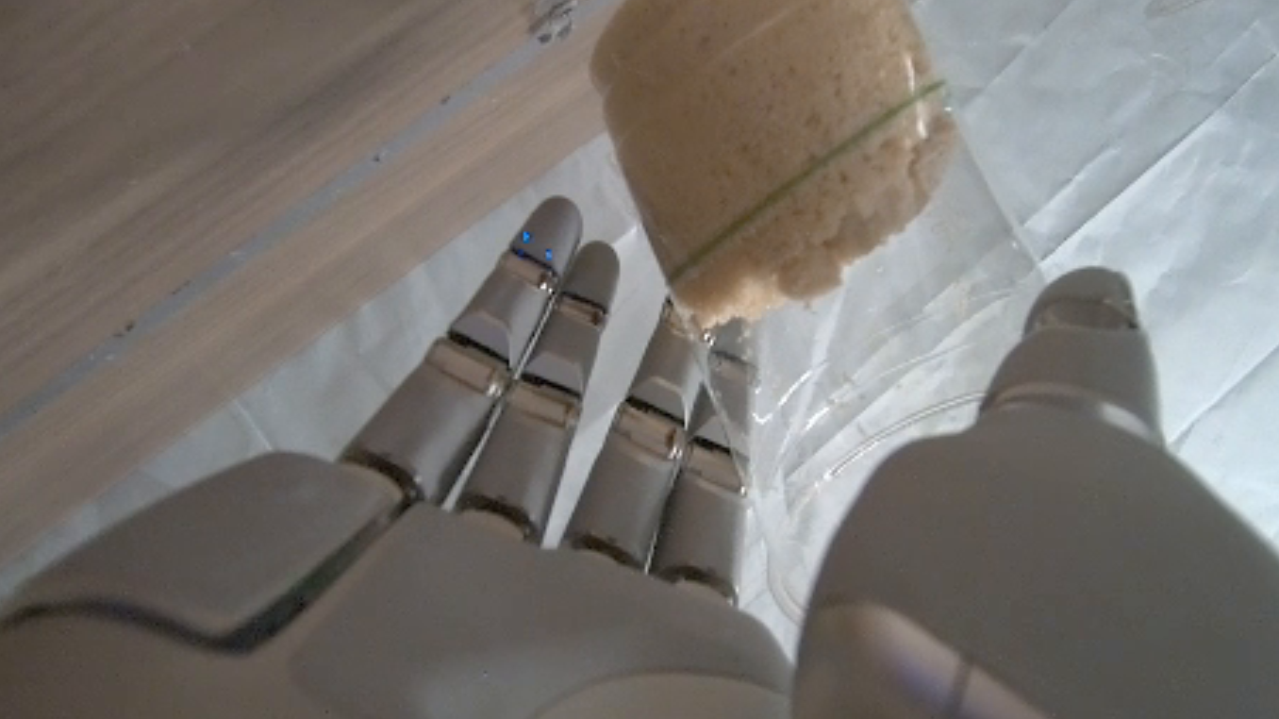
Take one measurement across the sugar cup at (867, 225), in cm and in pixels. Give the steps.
Real size ≈ 5.6 cm
Opposite edges: (671, 289), (989, 186)
Size in pixels = √((989 - 671)² + (289 - 186)²) = 334 px
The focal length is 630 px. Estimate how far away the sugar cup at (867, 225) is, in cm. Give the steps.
Depth = focal length · real size / size in pixels = 630 · 5.6 / 334 = 10.6 cm
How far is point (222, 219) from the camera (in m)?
0.203
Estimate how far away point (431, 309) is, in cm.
50.3
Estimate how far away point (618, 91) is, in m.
0.115
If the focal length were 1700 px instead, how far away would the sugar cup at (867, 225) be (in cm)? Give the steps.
Depth = focal length · real size / size in pixels = 1700 · 5.6 / 334 = 28.5 cm
